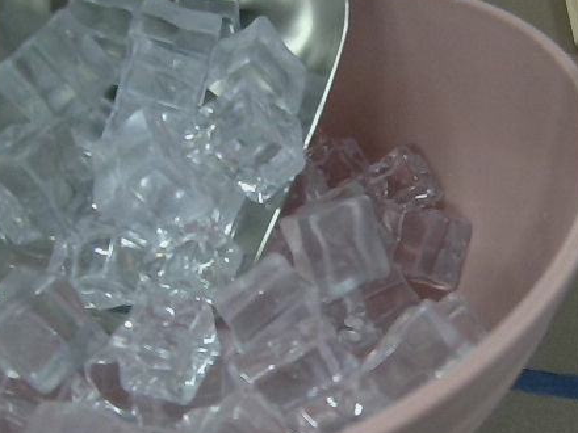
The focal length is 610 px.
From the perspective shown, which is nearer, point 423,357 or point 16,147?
point 423,357

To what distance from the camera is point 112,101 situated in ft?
0.647

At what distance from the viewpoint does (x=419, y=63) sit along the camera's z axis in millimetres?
217

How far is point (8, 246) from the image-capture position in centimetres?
17.3

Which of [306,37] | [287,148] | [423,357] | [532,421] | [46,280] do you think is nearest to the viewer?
[423,357]

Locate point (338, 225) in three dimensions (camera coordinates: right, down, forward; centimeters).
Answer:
(1.4, 0.2, 16.8)

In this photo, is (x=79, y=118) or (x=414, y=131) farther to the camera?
(x=414, y=131)

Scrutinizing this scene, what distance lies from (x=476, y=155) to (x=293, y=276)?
8.9cm

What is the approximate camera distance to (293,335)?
0.478 feet

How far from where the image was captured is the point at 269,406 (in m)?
0.136

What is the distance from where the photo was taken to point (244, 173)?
18.2 cm

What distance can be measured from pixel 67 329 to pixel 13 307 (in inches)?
0.54

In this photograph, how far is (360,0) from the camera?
214mm

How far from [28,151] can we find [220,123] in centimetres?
5.4

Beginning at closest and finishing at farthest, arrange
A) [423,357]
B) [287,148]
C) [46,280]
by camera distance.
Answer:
[423,357]
[46,280]
[287,148]

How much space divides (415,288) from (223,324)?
2.62 inches

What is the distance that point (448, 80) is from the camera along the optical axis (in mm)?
212

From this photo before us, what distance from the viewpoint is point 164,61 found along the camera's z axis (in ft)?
0.628

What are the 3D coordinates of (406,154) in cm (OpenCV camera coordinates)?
(4.2, -2.2, 21.6)

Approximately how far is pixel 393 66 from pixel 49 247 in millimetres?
131

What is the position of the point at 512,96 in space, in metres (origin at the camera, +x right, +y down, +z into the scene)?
(0.071, -0.038, 0.191)
